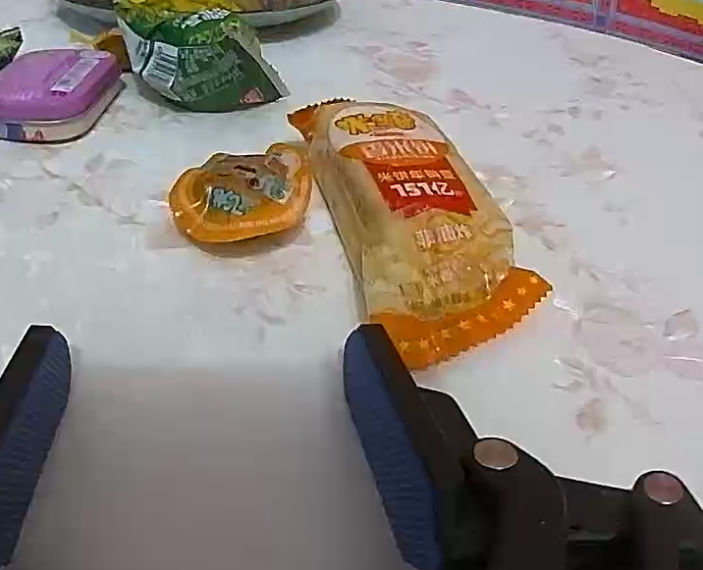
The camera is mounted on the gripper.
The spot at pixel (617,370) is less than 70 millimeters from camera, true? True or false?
false

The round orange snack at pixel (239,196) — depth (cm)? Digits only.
15.2

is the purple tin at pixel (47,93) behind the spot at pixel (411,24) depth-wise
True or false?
false

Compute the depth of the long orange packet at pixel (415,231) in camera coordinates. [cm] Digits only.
14.2

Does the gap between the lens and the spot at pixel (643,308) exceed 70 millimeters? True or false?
true

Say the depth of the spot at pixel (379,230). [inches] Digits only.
5.7

